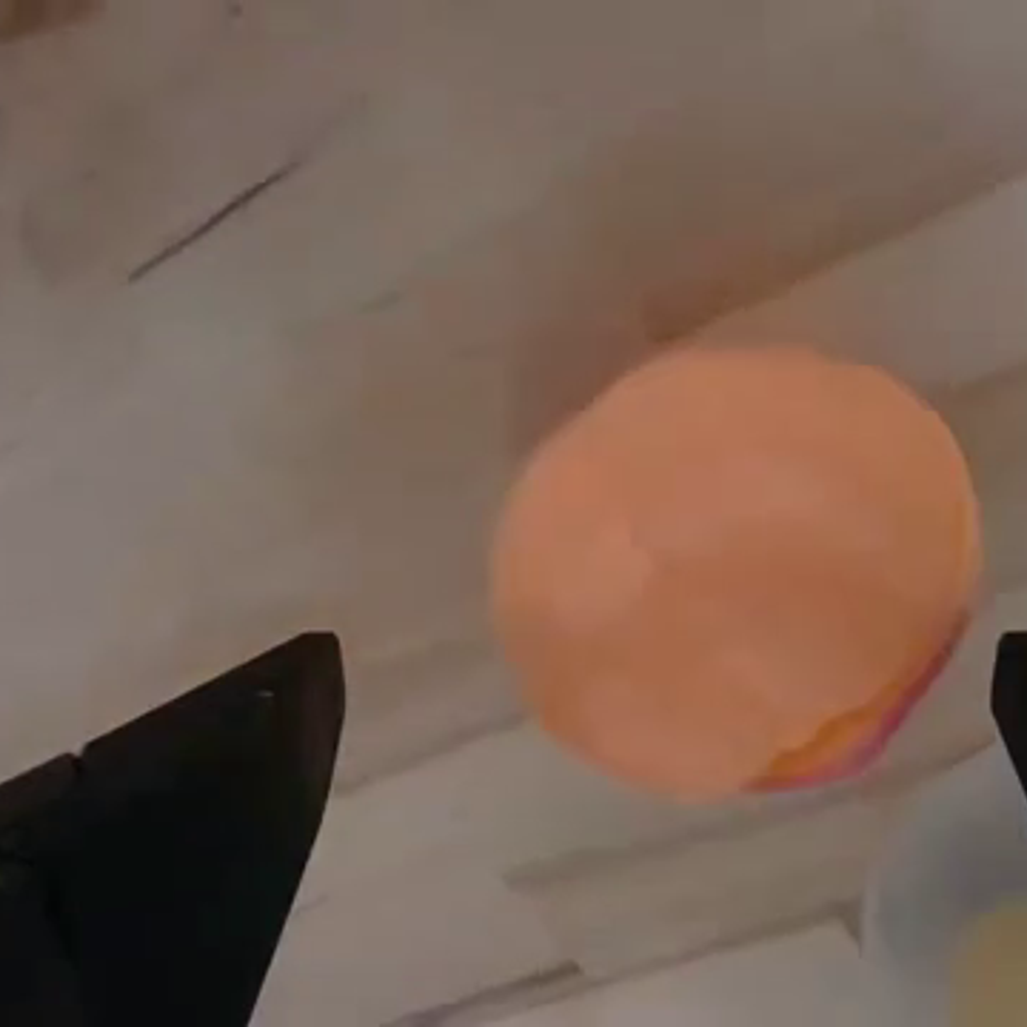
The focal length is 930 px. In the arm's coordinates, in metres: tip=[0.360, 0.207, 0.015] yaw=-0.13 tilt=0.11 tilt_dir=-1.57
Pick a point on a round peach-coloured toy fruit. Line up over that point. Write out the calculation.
Round peach-coloured toy fruit: at (734, 571)
Going straight down, the gripper lands at: (676, 682)
Gap right in the picture ≈ 0.004 m
Gap up in the picture ≈ 0.022 m
Picture right, in the arm's axes = (cos(yaw), sin(yaw)) = (cos(-0.13), sin(-0.13)) = (0.992, -0.130)
Picture up, in the arm's axes = (-sin(yaw), cos(yaw)) = (0.130, 0.992)
Move = gap right · picture right + gap up · picture up = 0.004 · (0.992, -0.130) + 0.022 · (0.130, 0.992) = (0.007, 0.021) m
Goal = tip + move = (0.360, 0.207) + (0.007, 0.021) = (0.367, 0.228) m
Distance to move = √(0.007² + 0.021²) = 0.022 m
Lined up before the move (within 0.02 m)? 0.022 ≥ 0.02, so no
